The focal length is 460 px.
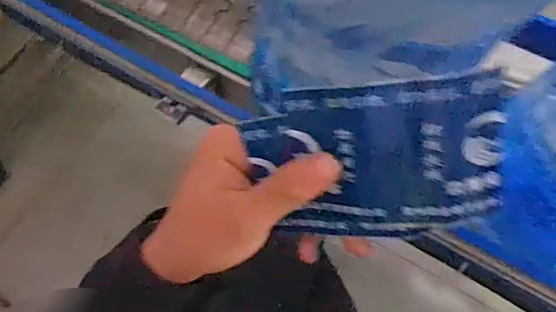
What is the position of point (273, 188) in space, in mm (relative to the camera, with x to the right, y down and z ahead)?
(-3, 16, 230)

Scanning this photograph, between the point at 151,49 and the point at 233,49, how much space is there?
150mm

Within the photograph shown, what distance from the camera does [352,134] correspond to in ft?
0.71

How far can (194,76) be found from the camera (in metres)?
0.63

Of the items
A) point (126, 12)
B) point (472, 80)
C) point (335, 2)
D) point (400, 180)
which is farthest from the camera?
point (126, 12)

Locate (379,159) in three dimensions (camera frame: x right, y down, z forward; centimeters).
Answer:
(4.7, 0.2, 22.0)

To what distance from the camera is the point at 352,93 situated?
20.5 centimetres

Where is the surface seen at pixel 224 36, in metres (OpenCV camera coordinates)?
(-0.082, -0.181, 0.684)

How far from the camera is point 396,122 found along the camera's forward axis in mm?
209

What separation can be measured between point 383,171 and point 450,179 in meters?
0.03

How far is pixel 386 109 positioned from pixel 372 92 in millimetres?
11

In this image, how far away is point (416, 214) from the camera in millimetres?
230

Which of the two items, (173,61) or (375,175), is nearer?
(375,175)

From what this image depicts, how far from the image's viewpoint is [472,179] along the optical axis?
0.22 meters

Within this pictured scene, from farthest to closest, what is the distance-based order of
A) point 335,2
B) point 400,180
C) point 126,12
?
point 126,12
point 335,2
point 400,180

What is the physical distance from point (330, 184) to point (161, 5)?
1.882 feet

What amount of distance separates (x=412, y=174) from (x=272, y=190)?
0.07m

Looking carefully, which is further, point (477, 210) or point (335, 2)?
point (335, 2)

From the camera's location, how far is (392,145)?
0.22 meters

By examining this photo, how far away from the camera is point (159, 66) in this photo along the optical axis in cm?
76.0

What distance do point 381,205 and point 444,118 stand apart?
0.05 m

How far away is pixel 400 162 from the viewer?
219 mm

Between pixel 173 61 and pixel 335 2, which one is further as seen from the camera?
pixel 173 61
